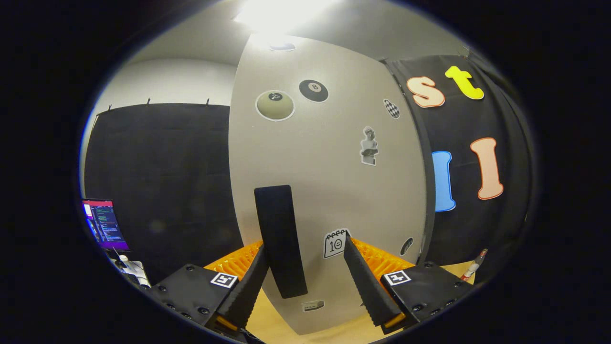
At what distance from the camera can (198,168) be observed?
77.2 centimetres

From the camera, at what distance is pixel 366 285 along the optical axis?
0.072m

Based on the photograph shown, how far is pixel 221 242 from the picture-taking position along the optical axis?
79.0cm

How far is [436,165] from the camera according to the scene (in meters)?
0.455

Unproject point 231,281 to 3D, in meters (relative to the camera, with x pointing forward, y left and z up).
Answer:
(0.059, 0.043, -0.065)

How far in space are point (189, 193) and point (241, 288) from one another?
93.7 centimetres

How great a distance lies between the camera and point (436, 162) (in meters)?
0.453

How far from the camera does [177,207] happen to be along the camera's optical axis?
2.114 feet

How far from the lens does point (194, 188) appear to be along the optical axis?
0.742 m

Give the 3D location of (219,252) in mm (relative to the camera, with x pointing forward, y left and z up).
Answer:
(764, 580, -546)

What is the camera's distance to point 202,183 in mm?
778
